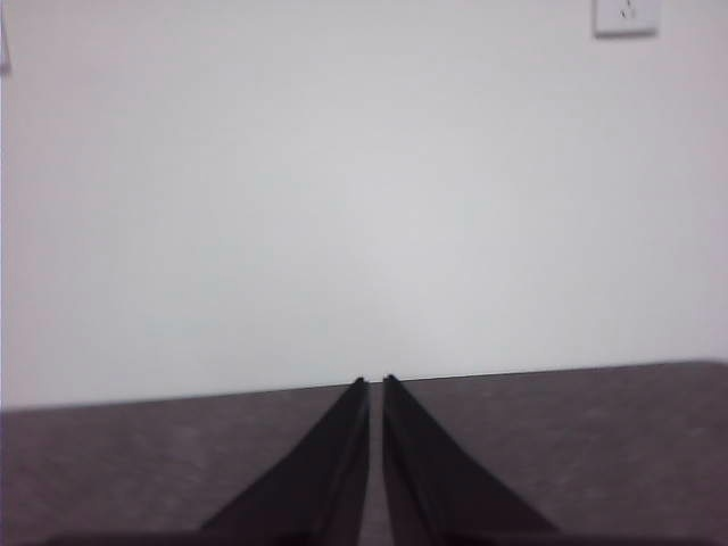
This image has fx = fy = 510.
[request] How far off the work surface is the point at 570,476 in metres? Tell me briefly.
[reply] It's 0.000 metres up.
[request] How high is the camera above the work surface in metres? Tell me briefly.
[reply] The camera is at 0.280 metres.
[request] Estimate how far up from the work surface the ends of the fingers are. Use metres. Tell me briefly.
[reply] I'd estimate 0.232 metres.
